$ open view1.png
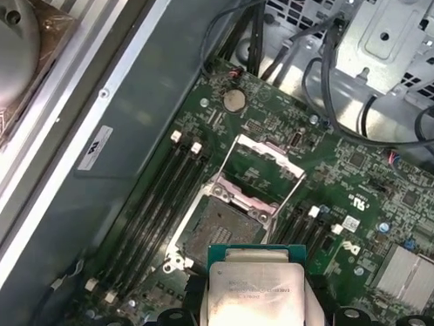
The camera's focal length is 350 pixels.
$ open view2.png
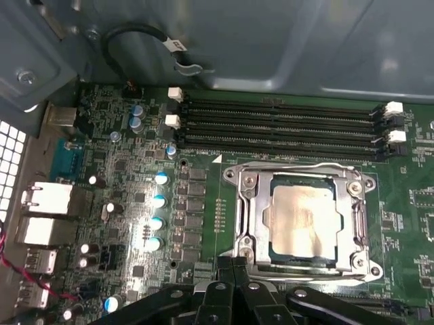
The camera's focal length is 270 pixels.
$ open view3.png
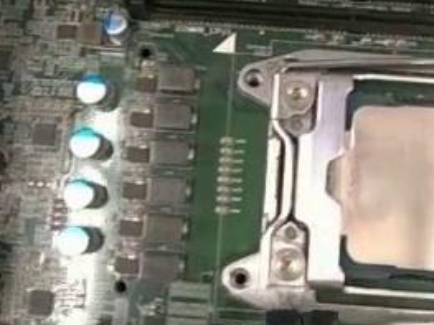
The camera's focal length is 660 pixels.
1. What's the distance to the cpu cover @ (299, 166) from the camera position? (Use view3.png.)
Roughly 0.180 m.
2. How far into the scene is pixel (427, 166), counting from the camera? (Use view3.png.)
Roughly 0.175 m.
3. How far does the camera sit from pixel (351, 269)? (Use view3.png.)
Roughly 0.178 m.
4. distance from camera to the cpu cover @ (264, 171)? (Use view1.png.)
Roughly 0.311 m.
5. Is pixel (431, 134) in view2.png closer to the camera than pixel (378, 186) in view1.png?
Yes.
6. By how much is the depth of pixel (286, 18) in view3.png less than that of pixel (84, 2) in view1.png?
0.169 m.
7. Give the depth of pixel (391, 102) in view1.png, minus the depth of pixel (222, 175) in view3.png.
0.133 m.
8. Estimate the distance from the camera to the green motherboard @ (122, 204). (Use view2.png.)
Roughly 0.177 m.
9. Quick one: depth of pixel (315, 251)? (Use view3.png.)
Roughly 0.176 m.
